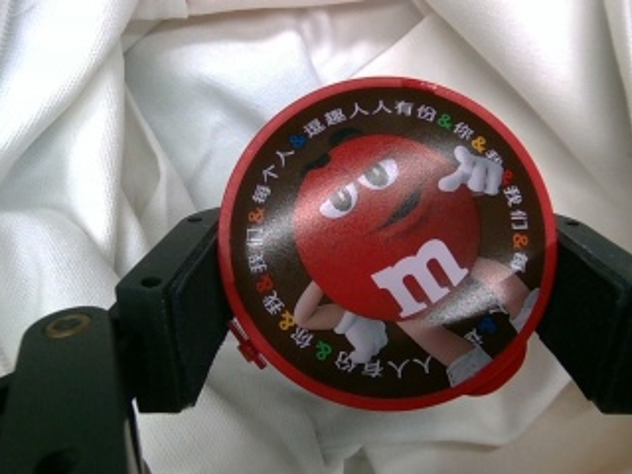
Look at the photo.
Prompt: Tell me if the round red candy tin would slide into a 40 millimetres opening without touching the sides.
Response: No

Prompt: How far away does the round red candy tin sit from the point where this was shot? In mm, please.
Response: Looking through the camera, the round red candy tin is about 86 millimetres away.

